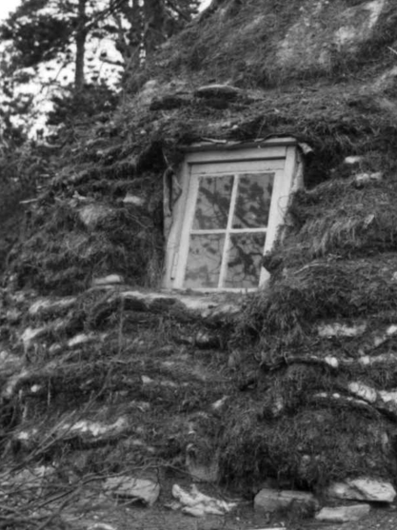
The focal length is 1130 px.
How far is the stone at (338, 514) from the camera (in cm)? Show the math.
Edge pixels: (314, 517), (370, 511)
Actual size ≈ 31.0 cm
Size in the image = √((370 - 314)² + (517 - 511)²) = 56 px
Distance from the camera = focal length × actual size / size in the image = 1130 × 31.0 / 56 = 625.5 cm
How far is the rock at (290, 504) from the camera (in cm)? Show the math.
Edge pixels: (253, 500), (319, 506)
Actual size ≈ 37.2 cm
Size in the image = √((319 - 253)² + (506 - 500)²) = 66 px
Distance from the camera = focal length × actual size / size in the image = 1130 × 37.2 / 66 = 636.9 cm
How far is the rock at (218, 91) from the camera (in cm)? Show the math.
Edge pixels: (193, 92), (244, 93)
Actual size ≈ 37.7 cm
Size in the image = √((244 - 193)² + (93 - 92)²) = 51 px
Distance from the camera = focal length × actual size / size in the image = 1130 × 37.7 / 51 = 835.3 cm
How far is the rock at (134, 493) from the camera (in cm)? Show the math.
Edge pixels: (104, 481), (159, 495)
Actual size ≈ 32.5 cm
Size in the image = √((159 - 104)² + (495 - 481)²) = 57 px
Distance from the camera = focal length × actual size / size in the image = 1130 × 32.5 / 57 = 644.3 cm
